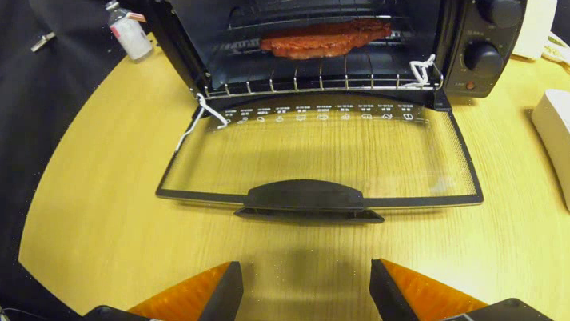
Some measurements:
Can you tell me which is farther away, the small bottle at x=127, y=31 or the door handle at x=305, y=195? The small bottle
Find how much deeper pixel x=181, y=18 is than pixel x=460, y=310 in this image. About 0.129 m
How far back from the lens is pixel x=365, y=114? About 0.254 m
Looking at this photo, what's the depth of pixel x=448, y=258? About 0.161 m
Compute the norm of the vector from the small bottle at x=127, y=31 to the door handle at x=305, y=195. About 0.518 m
